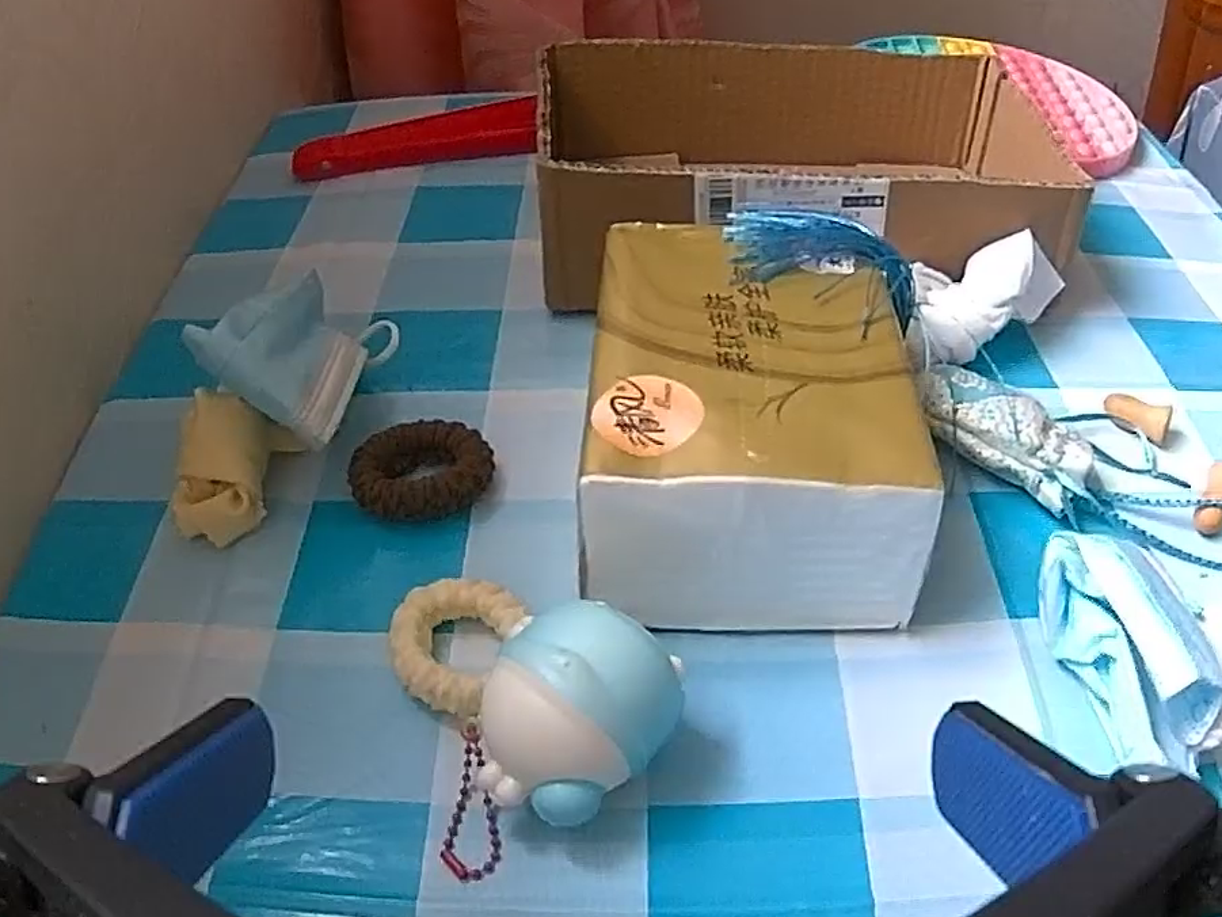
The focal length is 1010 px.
Question: How long would a straight line from the blue round toy @ (583,707) to the blue face mask @ (1126,646) be? Tell me briefly.
Answer: Around 146 millimetres.

Question: Based on this photo, what's the distance between the blue checked table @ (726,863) and the gold tissue pack @ (753,429)? Tell me briefly.
Answer: Around 111 millimetres, point to point.

Question: Can you tell how far the blue checked table is from the camera? Tell me briefly.
Answer: I'd estimate 236 millimetres.

